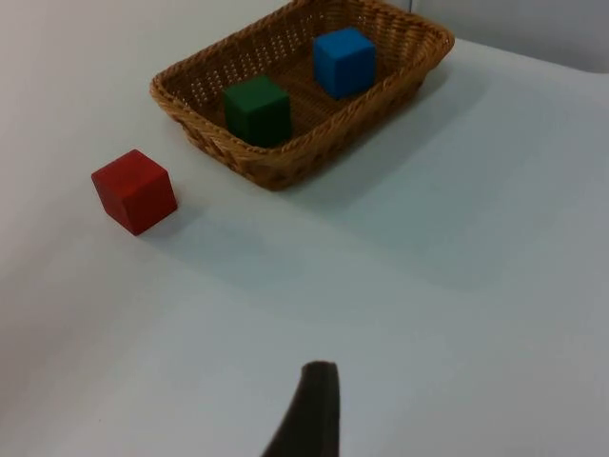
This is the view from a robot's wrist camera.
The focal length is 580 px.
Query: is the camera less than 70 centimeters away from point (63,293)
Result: yes
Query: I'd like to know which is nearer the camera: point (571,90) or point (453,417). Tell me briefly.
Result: That's point (453,417).
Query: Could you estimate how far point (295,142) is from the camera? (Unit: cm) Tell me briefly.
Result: 51 centimeters or so.
